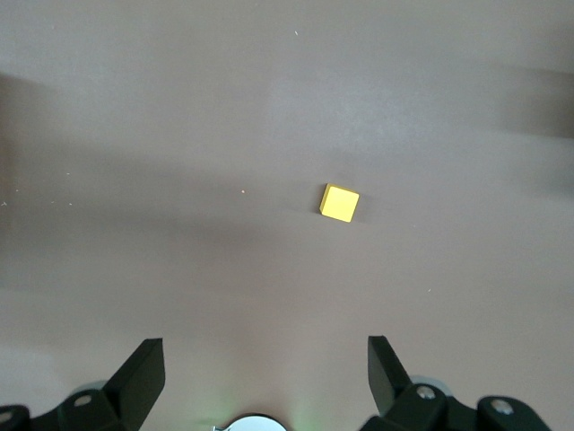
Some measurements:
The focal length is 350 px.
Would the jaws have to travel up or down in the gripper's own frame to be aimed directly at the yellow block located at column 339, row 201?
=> Up.
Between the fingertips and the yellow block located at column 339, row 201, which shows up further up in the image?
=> The yellow block located at column 339, row 201.
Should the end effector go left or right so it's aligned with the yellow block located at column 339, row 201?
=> Right.
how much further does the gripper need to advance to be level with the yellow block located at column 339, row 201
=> Approximately 16.1 inches.
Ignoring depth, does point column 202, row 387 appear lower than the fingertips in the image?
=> Yes.
